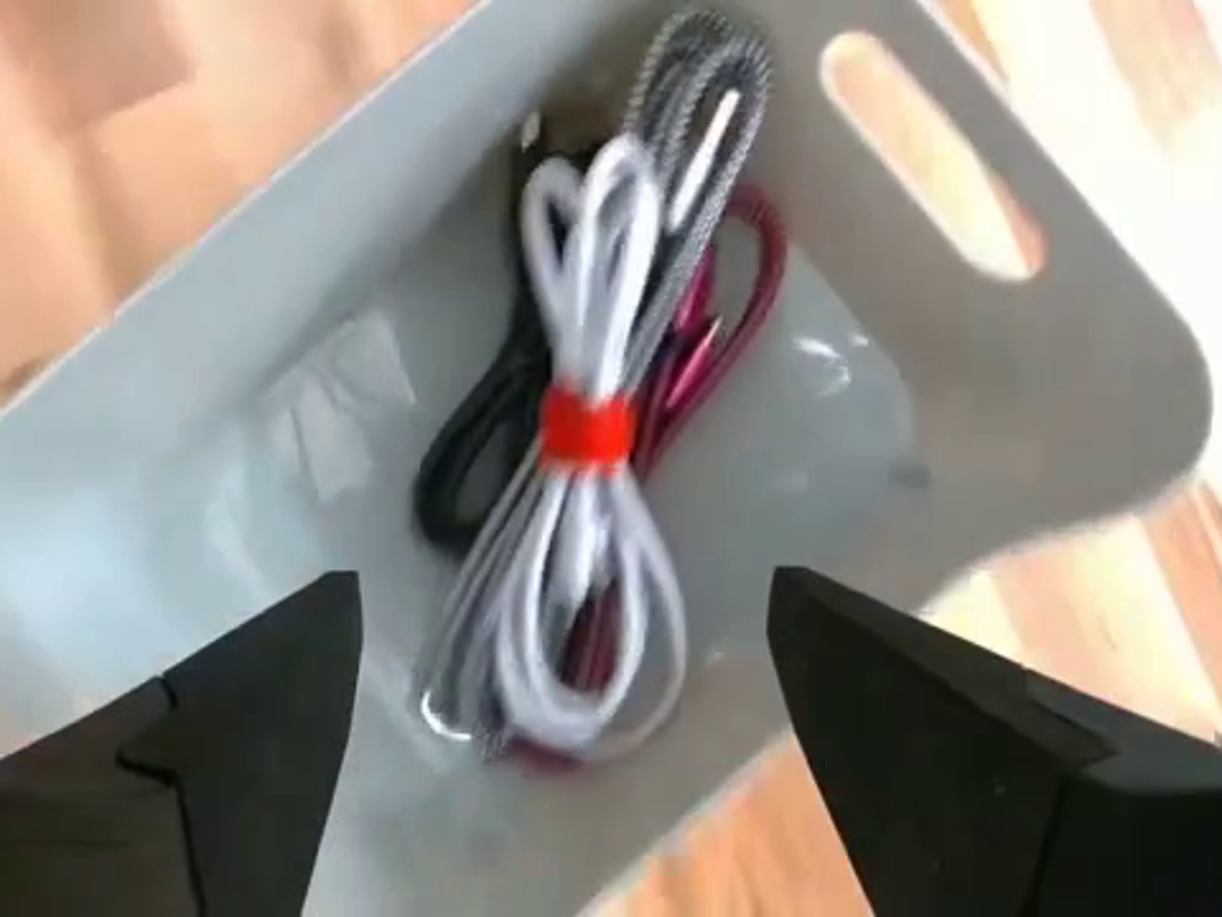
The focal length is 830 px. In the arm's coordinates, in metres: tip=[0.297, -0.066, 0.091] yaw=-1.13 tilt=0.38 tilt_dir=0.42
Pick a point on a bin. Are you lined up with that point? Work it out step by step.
Bin: at (953, 411)
Spot straight below the gripper: (536, 536)
Gap right in the image: about 0.103 m
Gap up in the image: about 0.032 m
Image right, in the arm's axes = (cos(yaw), sin(yaw)) = (cos(-1.13), sin(-1.13)) = (0.427, -0.904)
Image up, in the arm's axes = (-sin(yaw), cos(yaw)) = (0.904, 0.427)
Move = gap right * image right + gap up * image up = 0.103 * (0.427, -0.904) + 0.032 * (0.904, 0.427) = (0.073, -0.079) m
New position = tip + move = (0.297, -0.066) + (0.073, -0.079) = (0.370, -0.145) m
Length of the move = sqrt(0.073^2 + (-0.079)^2) = 0.108 m
Lined up (within 0.02 m)? 0.108 >= 0.02, so no
